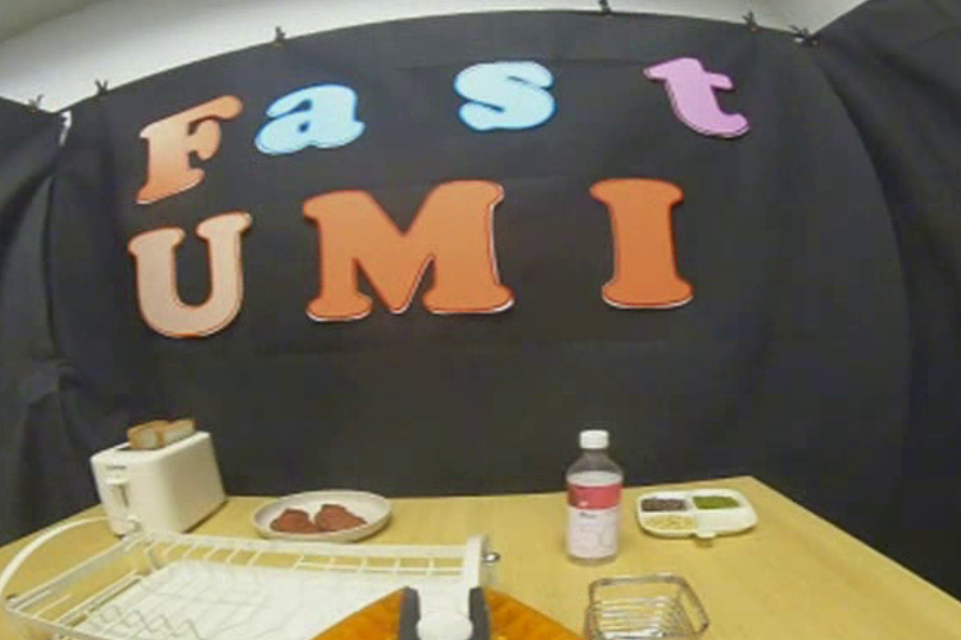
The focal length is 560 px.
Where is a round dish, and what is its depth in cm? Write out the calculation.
Pixel: (355, 501)
Opposite edges: (253, 516), (389, 516)
Size in the image = 389 - 253 = 136 px
True size ≈ 20.0 cm
Distance = focal length × true size / size in the image = 560 × 20.0 / 136 = 82.4 cm
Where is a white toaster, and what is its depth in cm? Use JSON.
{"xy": [160, 484], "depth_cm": 69.3}
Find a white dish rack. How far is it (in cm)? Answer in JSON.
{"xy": [189, 603], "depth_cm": 50.8}
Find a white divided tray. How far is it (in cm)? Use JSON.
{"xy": [719, 513], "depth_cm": 64.7}
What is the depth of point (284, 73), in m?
0.891
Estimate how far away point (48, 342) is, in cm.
100.1
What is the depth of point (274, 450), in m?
0.989
